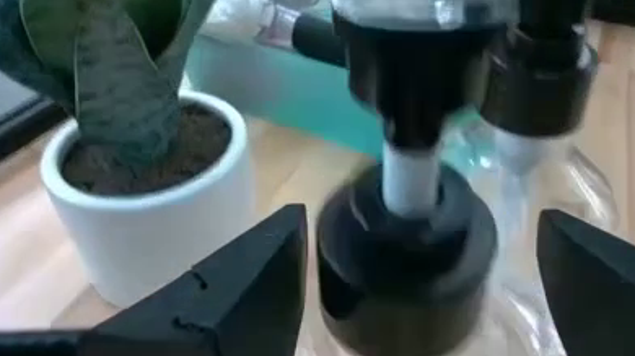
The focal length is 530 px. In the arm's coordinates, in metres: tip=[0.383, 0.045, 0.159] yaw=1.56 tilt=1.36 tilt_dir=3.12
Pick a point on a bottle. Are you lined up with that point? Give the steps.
Bottle: at (407, 233)
Where the gripper would land, going straight down: (429, 230)
Error right in the image ≈ -0.006 m
Error up in the image ≈ -0.011 m
Image right, in the arm's axes = (cos(yaw), sin(yaw)) = (cos(1.56), sin(1.56)) = (0.011, 1.000)
Image up, in the arm's axes = (-sin(yaw), cos(yaw)) = (-1.000, 0.011)
Move = error right × image right + error up × image up = -0.006 × (0.011, 1.000) + (-0.011) × (-1.000, 0.011) = (0.011, -0.006) m
Target = tip + move = (0.383, 0.045) + (0.011, -0.006) = (0.394, 0.039) m
Length of the move = √(0.011² + (-0.006)²) = 0.013 m
Lined up (within 0.02 m)? 0.013 < 0.02, so yes
